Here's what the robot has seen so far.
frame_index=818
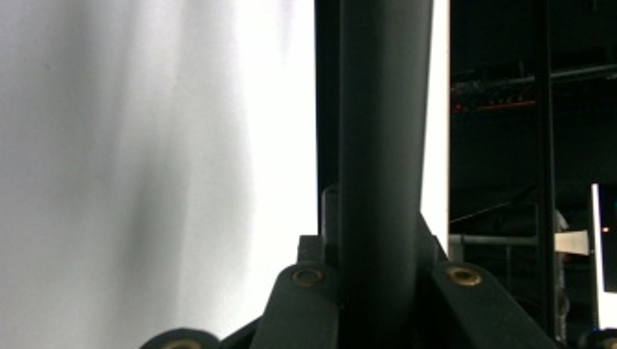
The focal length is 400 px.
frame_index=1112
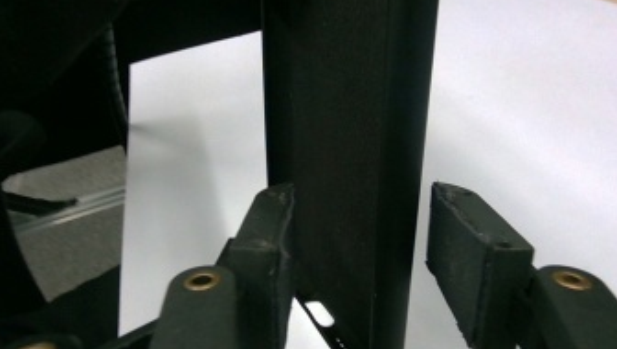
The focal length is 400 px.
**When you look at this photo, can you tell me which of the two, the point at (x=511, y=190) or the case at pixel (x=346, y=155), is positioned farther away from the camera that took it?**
The point at (x=511, y=190).

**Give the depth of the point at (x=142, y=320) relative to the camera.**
Roughly 8.1 in.

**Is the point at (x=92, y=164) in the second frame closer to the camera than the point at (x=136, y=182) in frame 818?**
Nope.

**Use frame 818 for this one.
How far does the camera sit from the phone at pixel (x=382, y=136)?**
Roughly 2.3 in.

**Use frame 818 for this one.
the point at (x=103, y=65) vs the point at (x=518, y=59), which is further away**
The point at (x=518, y=59).

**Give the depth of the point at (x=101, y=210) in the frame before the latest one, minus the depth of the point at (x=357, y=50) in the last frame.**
1.4 in.

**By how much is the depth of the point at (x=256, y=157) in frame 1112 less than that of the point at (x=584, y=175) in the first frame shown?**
47.9 in.

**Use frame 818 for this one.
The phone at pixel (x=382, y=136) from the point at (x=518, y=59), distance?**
Roughly 63.2 in.

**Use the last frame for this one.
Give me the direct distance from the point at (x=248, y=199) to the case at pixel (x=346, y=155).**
Roughly 6.9 in.

